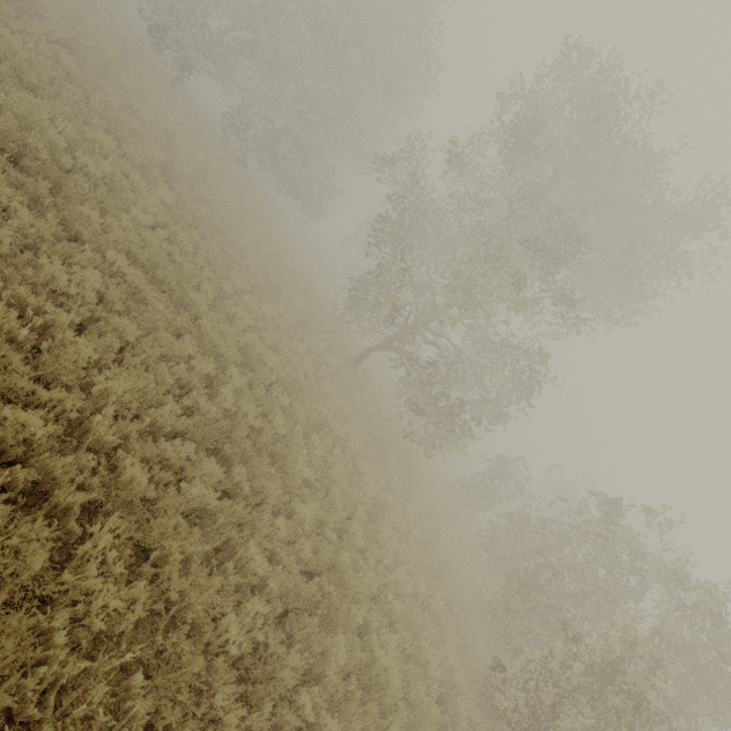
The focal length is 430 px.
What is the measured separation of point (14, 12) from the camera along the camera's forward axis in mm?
11187

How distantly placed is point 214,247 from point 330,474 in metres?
8.31

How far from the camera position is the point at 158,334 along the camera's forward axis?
25.3ft

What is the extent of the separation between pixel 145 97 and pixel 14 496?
63.6 ft

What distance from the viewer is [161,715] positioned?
421 cm

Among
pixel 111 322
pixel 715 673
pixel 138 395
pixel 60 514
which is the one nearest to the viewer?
pixel 60 514

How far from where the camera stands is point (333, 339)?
21.0m

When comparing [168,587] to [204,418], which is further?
[204,418]

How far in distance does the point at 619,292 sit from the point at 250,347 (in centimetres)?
1526

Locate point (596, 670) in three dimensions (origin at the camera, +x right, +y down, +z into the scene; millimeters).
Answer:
(5174, 6803, 9962)

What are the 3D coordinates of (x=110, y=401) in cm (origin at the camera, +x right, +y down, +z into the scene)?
(-335, 46, 575)

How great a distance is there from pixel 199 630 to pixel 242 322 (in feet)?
26.5

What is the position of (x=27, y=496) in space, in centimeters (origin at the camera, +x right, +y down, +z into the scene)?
(-350, 134, 459)

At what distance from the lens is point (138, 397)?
6303mm

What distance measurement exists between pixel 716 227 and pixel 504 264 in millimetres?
9664

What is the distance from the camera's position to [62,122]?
963 cm

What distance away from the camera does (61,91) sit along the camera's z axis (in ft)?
36.2

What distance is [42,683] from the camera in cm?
360

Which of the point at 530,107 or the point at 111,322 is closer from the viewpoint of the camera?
the point at 111,322

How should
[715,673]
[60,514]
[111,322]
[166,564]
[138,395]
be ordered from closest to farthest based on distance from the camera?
[60,514] < [166,564] < [138,395] < [111,322] < [715,673]

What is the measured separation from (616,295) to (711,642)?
1183 cm

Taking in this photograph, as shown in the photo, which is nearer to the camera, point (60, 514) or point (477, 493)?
point (60, 514)

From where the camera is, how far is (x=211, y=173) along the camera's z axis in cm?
2133
